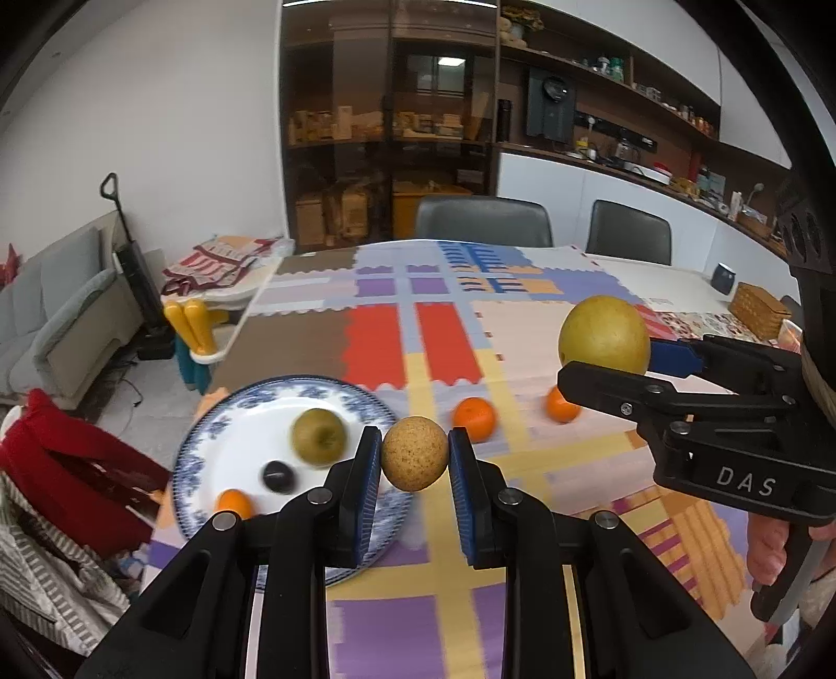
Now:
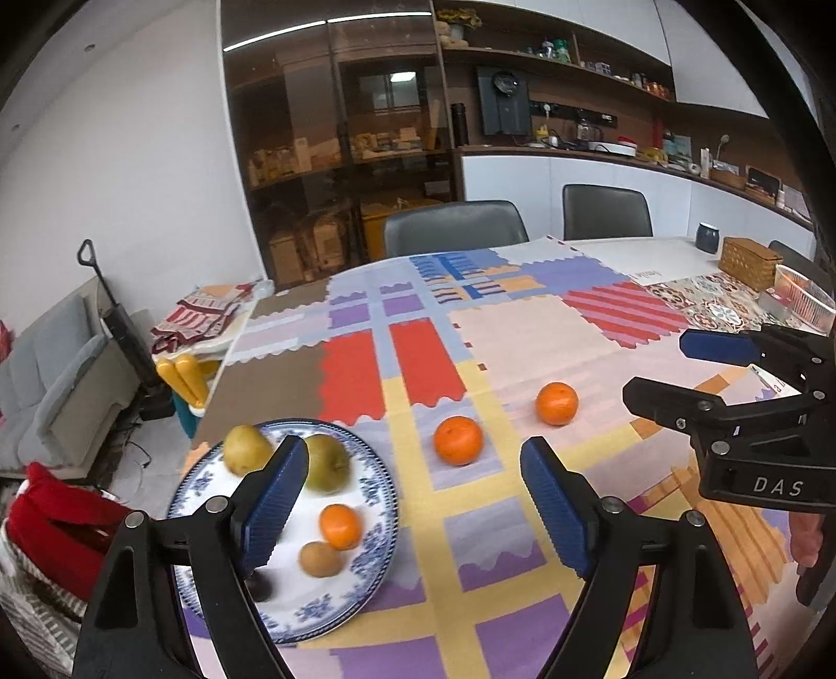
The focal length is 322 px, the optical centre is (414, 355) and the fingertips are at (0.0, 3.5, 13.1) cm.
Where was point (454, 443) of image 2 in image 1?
[472, 422]
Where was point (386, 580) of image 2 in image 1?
[396, 539]
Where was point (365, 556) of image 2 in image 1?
[379, 513]
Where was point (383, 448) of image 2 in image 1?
[403, 416]
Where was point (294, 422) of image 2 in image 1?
[317, 380]
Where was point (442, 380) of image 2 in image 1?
[462, 363]
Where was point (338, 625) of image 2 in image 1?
[345, 578]
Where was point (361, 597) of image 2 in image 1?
[371, 552]
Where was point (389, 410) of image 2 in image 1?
[410, 382]
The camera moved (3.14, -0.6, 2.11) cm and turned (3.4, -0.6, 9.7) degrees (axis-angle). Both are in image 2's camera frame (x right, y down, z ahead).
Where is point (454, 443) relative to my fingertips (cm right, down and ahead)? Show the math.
In image 1: (472, 422)
Lens distortion: small
Without the rotation = (472, 422) rotated by (-3.4, 0.6, -9.7) degrees = (489, 431)
Shift in x = 489 - 454 = 35 px
Pixels from centre = 489 - 414 = 75 px
Depth = (focal length × move right - pixels from centre × move ahead) / shift = (322 × 3.14 - 75 × 2.11) / 35 = (1011.08 - 158.25) / 35 = 852.83 / 35 = 24.4 cm
Right of the camera ≈ 3.1 cm
Down from the camera ≈ 6.9 cm
From the fingertips = (right, down, depth) - fingertips = (3.1, 6.9, 24.4) - (0.0, 3.5, 13.1) = (3.1, 3.4, 11.3) cm
Between the fingers? no
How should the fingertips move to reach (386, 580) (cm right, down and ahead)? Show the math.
In image 1: (396, 539)
Lens distortion: too large to triangulate
Estimated depth ≈ 18.3 cm
Right of the camera ≈ -2.0 cm
Down from the camera ≈ 15.6 cm
From the fingertips = (right, down, depth) - fingertips = (-2.0, 15.6, 18.3) - (0.0, 3.5, 13.1) = (-2.0, 12.1, 5.2) cm
Between the fingers? no
